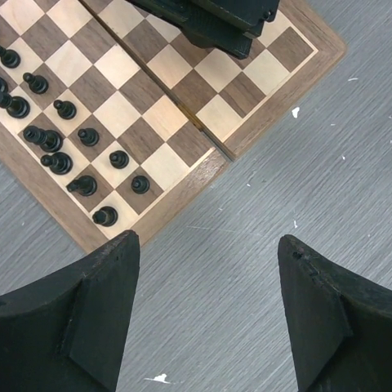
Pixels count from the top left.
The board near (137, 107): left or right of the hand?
left
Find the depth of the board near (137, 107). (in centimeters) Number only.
30.5
